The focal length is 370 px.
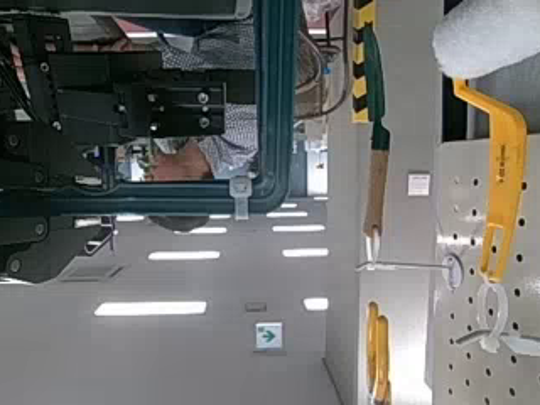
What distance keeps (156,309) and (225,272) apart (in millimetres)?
741

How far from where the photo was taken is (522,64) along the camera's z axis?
0.34m

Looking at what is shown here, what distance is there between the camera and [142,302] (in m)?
3.34

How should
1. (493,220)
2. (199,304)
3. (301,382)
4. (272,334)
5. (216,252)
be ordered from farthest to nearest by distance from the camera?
1. (216,252)
2. (199,304)
3. (272,334)
4. (301,382)
5. (493,220)

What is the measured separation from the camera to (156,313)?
10.629 feet

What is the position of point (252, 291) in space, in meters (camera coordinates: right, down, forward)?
(-0.169, 0.827, 3.399)

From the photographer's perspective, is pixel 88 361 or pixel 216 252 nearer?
pixel 88 361

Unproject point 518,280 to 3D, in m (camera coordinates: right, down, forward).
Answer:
(0.200, 0.063, 0.304)

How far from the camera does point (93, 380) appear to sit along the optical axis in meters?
2.80

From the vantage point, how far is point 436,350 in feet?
1.41

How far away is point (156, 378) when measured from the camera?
2775mm

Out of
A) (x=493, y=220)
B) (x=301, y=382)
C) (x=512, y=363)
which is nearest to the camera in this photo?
(x=493, y=220)

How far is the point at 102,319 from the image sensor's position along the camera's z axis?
3204 millimetres

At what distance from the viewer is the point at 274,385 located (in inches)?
105.85

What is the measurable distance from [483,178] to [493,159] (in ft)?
0.49

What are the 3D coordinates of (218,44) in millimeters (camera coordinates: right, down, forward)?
(-161, -491, 1132)

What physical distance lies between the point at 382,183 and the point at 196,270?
3.46 m

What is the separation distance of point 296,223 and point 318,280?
2.467 feet

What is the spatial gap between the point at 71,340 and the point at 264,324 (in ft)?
5.52

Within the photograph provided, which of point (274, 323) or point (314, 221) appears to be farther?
point (314, 221)

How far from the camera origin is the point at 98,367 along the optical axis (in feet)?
9.44

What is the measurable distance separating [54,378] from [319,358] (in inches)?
83.81
